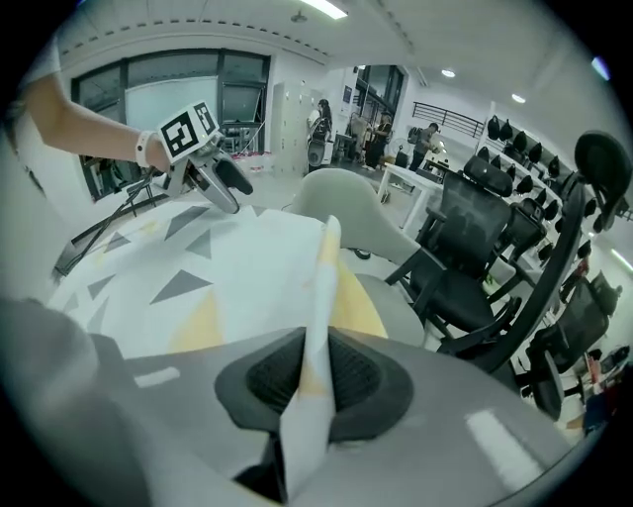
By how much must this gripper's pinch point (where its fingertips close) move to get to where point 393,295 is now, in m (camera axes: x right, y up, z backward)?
(0.285, -0.096, -0.390)

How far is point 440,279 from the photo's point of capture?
39.3cm

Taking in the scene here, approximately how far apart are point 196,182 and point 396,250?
584 millimetres

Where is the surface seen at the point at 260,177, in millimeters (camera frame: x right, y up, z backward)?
(-1132, 1555, -2740)

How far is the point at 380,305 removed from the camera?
18.12 inches

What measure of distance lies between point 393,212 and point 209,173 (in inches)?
104.24

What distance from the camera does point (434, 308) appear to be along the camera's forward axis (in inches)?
20.76

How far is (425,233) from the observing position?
0.610 metres

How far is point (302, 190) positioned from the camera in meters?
0.391

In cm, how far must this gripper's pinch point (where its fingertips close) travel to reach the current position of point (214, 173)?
27.2

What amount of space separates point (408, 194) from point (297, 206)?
2956mm

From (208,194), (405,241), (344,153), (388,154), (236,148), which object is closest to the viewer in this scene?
(208,194)

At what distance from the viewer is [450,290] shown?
21.95 inches

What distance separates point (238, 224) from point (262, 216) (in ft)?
0.152

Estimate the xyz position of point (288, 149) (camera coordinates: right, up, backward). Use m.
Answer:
(-0.552, 2.071, -2.561)

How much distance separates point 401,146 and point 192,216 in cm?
756.9

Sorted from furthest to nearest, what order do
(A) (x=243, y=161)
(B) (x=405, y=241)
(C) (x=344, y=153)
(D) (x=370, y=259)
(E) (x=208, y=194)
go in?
1. (C) (x=344, y=153)
2. (A) (x=243, y=161)
3. (D) (x=370, y=259)
4. (B) (x=405, y=241)
5. (E) (x=208, y=194)

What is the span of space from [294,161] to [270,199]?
1.397 m

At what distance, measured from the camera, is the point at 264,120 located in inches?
94.14

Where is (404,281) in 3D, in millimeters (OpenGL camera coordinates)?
(649, -203, -1007)

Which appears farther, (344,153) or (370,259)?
(344,153)

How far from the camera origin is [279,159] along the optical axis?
8.603ft

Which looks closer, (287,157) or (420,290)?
(420,290)

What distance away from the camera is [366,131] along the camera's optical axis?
11.978 feet

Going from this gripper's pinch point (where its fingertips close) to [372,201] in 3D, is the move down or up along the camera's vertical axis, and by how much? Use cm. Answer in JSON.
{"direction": "up", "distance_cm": 23.0}

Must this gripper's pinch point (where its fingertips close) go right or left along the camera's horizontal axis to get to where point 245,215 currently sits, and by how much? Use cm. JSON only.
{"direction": "left", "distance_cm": 12.6}

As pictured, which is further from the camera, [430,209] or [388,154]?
[388,154]
